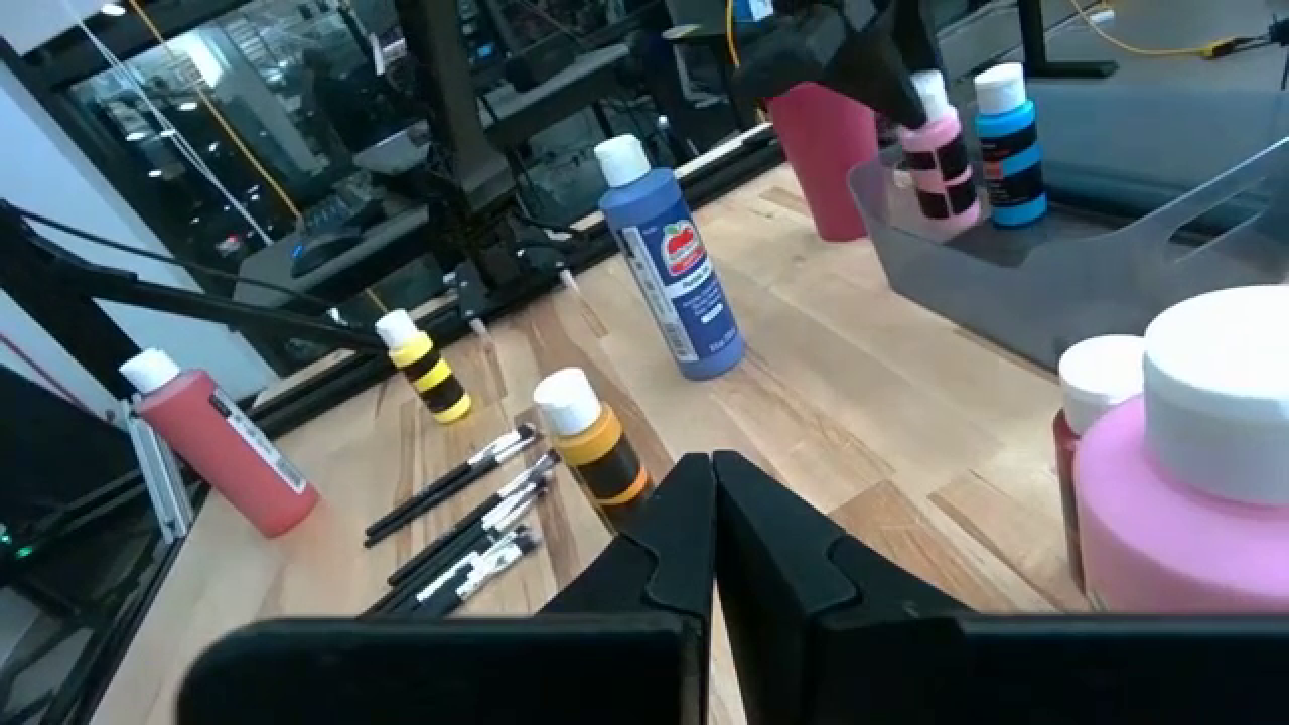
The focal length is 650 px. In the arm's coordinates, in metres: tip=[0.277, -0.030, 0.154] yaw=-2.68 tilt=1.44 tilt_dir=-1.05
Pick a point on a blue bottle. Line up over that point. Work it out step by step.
Blue bottle: at (641, 202)
Where the gripper would land: below the picture
Gap right in the picture ≈ -0.033 m
Gap up in the picture ≈ 0.297 m
Picture right, in the arm's axes = (cos(yaw), sin(yaw)) = (cos(-2.68), sin(-2.68)) = (-0.895, -0.445)
Picture up, in the arm's axes = (-sin(yaw), cos(yaw)) = (0.445, -0.895)
Move = gap right × picture right + gap up × picture up = -0.033 × (-0.895, -0.445) + 0.297 × (0.445, -0.895) = (0.162, -0.251) m
New position = tip + move = (0.277, -0.030) + (0.162, -0.251) = (0.439, -0.281) m
Distance to move = √(0.162² + (-0.251)²) = 0.299 m
Lined up before moving (within 0.02 m)? 0.299 ≥ 0.02, so no
